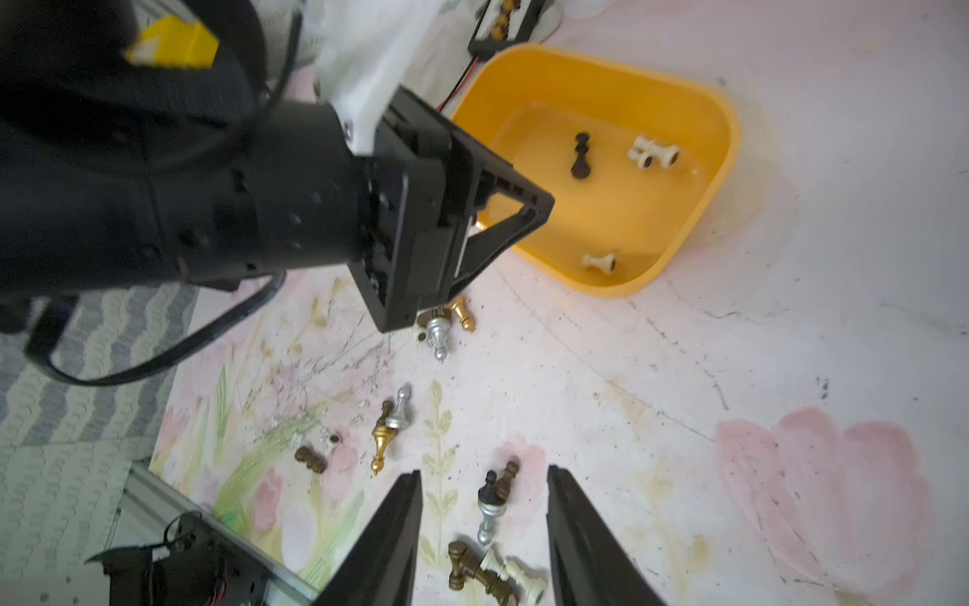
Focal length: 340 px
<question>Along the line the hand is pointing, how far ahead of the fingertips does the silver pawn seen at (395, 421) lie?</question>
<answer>I'd say 0.193 metres.</answer>
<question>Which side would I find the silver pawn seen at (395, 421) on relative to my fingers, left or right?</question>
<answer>Hmm, left.</answer>
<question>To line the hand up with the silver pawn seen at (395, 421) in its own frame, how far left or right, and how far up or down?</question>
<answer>It's 0.088 metres to the left and 0.173 metres down in the gripper's frame.</answer>
